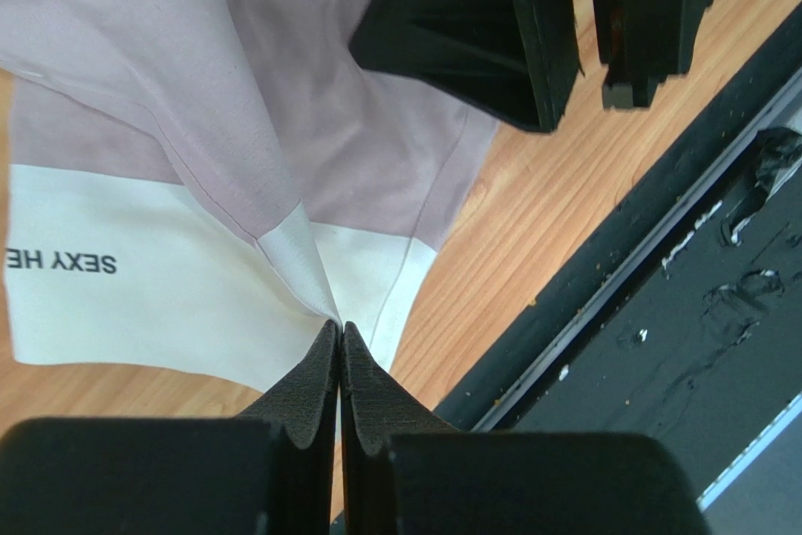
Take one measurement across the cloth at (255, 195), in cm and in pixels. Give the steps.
True size ≈ 17.6 cm
Opposite edges: (10, 195), (465, 195)
Apparent size = 465 − 10 = 455 px
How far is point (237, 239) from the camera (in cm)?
19.1
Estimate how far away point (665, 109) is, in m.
0.213
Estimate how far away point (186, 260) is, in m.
0.187
